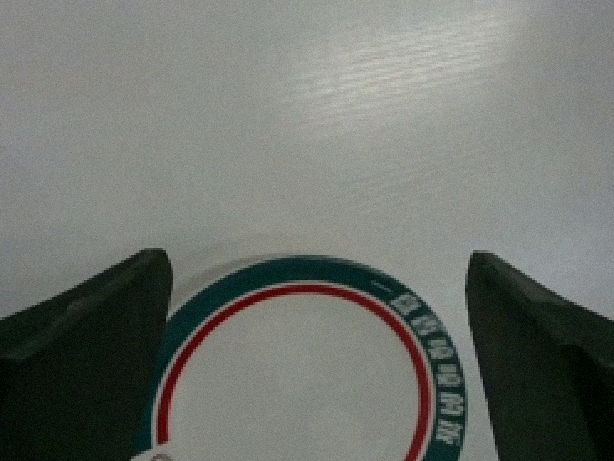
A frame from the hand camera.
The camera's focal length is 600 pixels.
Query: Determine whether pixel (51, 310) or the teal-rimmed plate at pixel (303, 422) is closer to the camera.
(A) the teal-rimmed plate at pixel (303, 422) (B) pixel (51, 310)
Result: (B)
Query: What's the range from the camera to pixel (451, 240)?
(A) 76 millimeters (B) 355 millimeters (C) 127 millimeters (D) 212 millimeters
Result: (B)
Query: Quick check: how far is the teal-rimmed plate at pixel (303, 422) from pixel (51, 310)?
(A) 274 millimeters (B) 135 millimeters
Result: (A)
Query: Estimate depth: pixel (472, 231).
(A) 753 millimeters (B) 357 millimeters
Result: (B)
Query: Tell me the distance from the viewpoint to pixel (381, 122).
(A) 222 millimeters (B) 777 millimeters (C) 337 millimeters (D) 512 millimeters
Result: (C)
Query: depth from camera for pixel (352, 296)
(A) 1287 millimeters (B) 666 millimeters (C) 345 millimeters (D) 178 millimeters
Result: (C)
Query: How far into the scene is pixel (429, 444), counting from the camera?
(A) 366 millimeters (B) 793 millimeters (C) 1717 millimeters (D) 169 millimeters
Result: (A)
